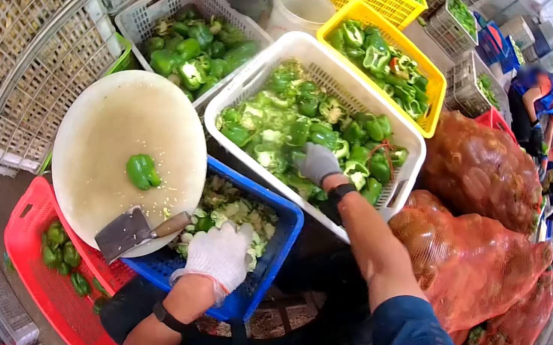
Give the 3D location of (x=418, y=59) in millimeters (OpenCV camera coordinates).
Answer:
(589, -445, 736)

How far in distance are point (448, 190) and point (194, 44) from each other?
100.5 cm

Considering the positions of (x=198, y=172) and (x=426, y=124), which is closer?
(x=198, y=172)

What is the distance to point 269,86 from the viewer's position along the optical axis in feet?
2.339

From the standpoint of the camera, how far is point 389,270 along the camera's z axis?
296mm

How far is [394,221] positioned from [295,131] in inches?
15.11

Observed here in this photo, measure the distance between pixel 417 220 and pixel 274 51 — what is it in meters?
0.619

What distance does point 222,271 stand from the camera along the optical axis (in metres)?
0.322

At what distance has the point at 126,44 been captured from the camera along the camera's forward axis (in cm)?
51.3

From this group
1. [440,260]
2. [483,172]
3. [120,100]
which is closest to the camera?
[440,260]

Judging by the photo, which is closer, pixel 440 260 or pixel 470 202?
pixel 440 260

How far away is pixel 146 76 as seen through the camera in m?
0.503

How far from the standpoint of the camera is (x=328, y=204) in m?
0.500

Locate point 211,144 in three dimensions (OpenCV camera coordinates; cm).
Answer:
(-22.7, -9.5, 78.4)

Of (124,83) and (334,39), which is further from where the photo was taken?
(334,39)

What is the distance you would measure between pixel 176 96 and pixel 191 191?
0.233 metres

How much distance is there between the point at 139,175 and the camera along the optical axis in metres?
0.448

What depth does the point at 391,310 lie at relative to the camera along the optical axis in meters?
0.235

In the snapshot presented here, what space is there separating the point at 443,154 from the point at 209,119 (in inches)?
32.90

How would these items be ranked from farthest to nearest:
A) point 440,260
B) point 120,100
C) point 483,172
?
point 483,172 > point 120,100 > point 440,260

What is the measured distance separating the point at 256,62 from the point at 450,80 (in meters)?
1.229

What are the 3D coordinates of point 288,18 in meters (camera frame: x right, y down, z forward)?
(0.037, -0.527, 0.666)

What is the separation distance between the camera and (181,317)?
0.264m
